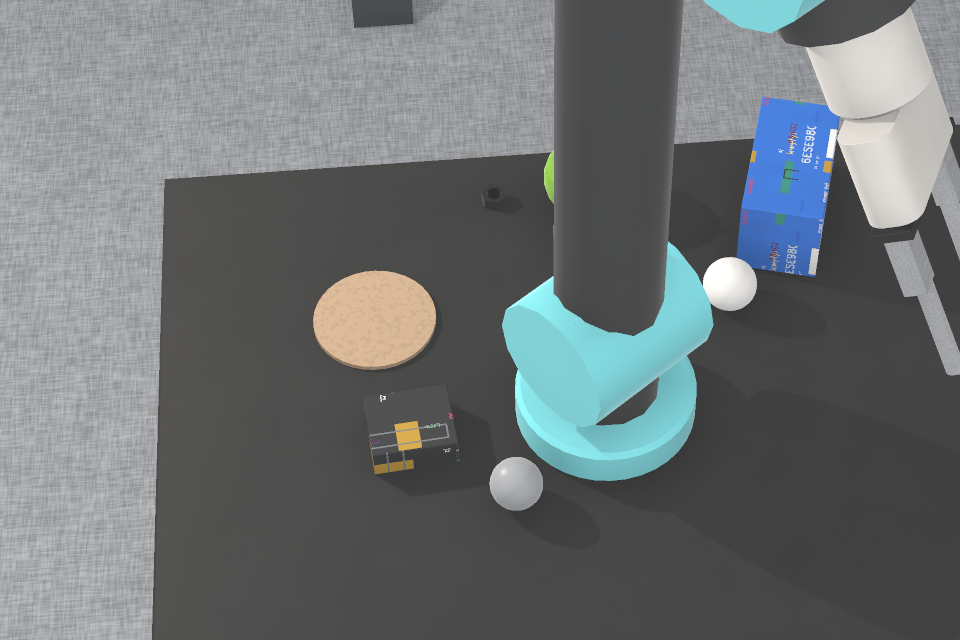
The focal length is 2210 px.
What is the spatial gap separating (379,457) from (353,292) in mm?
178

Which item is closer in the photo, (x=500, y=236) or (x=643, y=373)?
(x=643, y=373)

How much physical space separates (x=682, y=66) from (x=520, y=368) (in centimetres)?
152.4

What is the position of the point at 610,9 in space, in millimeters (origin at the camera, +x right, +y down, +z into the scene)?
(78, -186, 1322)

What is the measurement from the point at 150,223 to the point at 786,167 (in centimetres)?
136.1

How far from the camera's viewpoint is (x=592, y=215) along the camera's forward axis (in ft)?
4.828

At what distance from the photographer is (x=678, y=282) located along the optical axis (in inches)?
62.68

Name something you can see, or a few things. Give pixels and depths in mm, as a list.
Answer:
- coaster [374,320]: 1763 mm

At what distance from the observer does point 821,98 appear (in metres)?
3.049

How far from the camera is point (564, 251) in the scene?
1.521m

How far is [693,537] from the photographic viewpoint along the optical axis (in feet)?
5.353

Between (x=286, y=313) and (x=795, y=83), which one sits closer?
(x=286, y=313)

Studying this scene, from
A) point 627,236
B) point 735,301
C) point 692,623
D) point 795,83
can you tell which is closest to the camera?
point 627,236

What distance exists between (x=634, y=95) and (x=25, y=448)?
151.6 cm

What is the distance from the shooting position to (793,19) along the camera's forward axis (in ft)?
3.612

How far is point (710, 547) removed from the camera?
1626mm

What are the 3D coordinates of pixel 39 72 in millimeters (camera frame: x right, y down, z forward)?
(-623, -350, 3122)

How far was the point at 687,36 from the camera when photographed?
123.31 inches
